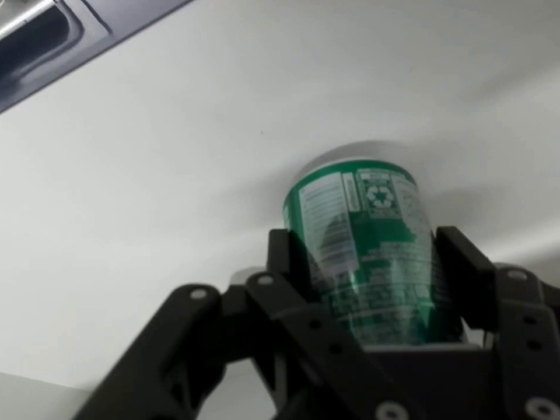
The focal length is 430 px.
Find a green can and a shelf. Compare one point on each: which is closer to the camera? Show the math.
Green can: at (357, 200), depth: about 14.6 cm
Shelf: at (130, 204), depth: about 18.9 cm
Comparison: 14.6 < 18.9
Answer: green can
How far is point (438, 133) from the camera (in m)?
0.171
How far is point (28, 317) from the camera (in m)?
0.266
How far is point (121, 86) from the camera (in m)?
0.142
